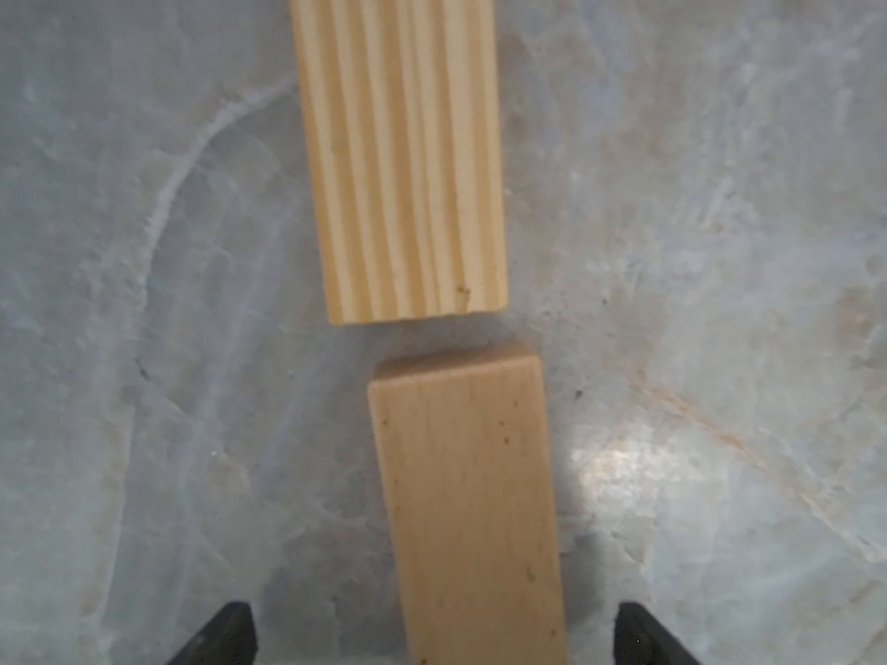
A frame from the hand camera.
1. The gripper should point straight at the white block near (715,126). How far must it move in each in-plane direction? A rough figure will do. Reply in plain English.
I'd need a view that shows the white block, and this one doesn't.
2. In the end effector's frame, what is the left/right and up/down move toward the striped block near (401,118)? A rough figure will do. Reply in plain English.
Just 1 centimetre to the left and 8 centimetres up.
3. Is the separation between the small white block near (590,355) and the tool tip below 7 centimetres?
There isn't a small white block in this view.
